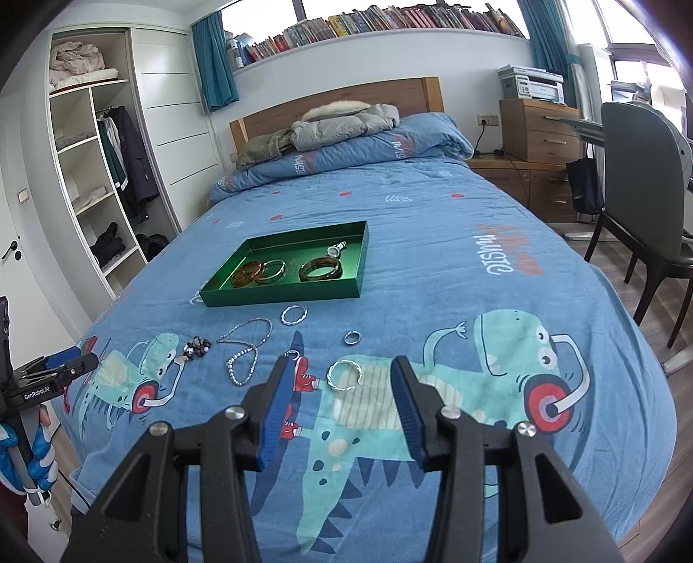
1. What's the straight distance from the surface at x=213, y=327 over to the surface at x=321, y=405?
Roughly 25.2 centimetres.
2. Please estimate how far the surface at x=441, y=262 lies from the surface at x=520, y=215.
Roughly 32.6 centimetres.
3. What's the distance to the surface at x=441, y=262 from the camera position?
Roughly 42.1 centimetres.
4. Tell me the distance from the camera to the surface at x=321, y=405.
Roughly 26.7 centimetres.
